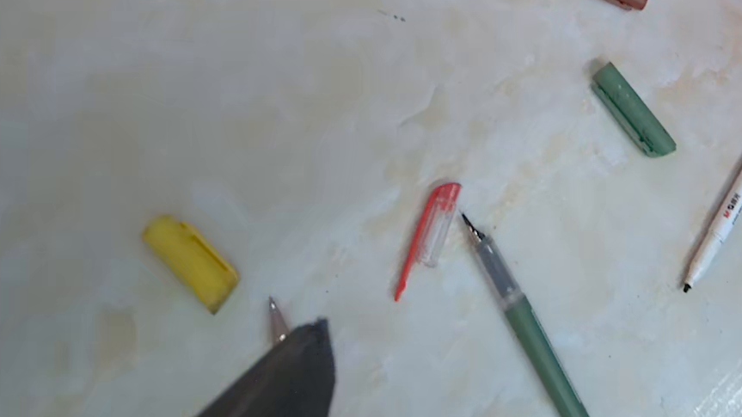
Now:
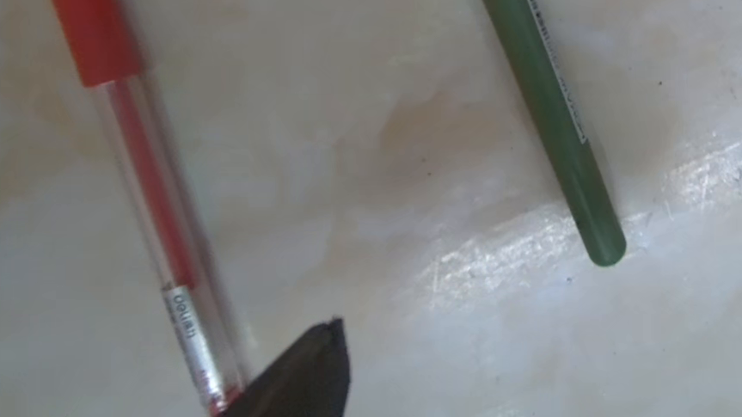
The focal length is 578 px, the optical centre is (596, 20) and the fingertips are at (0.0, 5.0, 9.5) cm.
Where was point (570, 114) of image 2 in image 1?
[571, 386]
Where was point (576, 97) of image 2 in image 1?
[570, 377]
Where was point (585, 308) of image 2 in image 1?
out of view
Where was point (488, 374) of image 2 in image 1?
out of view
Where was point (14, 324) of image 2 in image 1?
out of view
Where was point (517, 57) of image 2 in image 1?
[537, 361]
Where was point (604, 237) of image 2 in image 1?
out of view
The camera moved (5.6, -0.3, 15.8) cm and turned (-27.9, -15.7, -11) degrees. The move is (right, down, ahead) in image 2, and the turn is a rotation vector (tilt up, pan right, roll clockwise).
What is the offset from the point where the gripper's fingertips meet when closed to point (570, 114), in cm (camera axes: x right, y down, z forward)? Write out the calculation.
Same point in image 1: (571, 386)
Lens distortion: small
With the camera's turn undone = (571, 386) rotated by (27.9, 15.7, 11) degrees = (690, 72)
Shift in x = 690 - 570 = 120 px
Pixels from centre = 690 - 596 = 94 px
Depth = (focal length * move right - pixels from centre * move ahead) / shift = (578 * 5.6 - 94 * 15.8) / 120 = (3236.8 - 1485.2) / 120 = 1751.6 / 120 = 14.6 cm
Right of the camera ≈ -0.6 cm
Down from the camera ≈ 2.2 cm
From the fingertips = (right, down, depth) - fingertips = (-0.6, 2.2, 14.6) - (0.0, 5.0, 9.5) = (-0.6, -2.8, 5.1) cm
Between the fingers? no
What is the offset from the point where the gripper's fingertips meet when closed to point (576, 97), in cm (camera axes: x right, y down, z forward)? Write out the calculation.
Same point in image 1: (570, 377)
Lens distortion: small
With the camera's turn undone = (570, 377) rotated by (27.9, 15.7, 11) degrees = (691, 65)
Shift in x = 691 - 576 = 115 px
Pixels from centre = 691 - 596 = 95 px
Depth = (focal length * move right - pixels from centre * move ahead) / shift = (578 * 5.6 - 95 * 15.8) / 115 = (3236.8 - 1501) / 115 = 1735.8 / 115 = 15.1 cm
Right of the camera = (x - centre x) * depth / focal length = (576 - 596) * 15.1 / 578 = -0.5 cm
Down from the camera = (y - centre y) * depth / focal length = (97 - 20) * 15.1 / 578 = 2.0 cm
From the fingertips = (right, down, depth) - fingertips = (-0.5, 2.0, 15.1) - (0.0, 5.0, 9.5) = (-0.5, -3.0, 5.6) cm
Between the fingers? no
